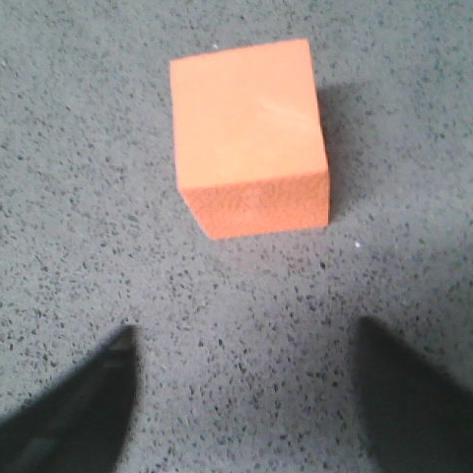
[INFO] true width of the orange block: 58 millimeters.
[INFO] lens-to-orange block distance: 185 millimeters.
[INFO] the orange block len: 83 millimeters.
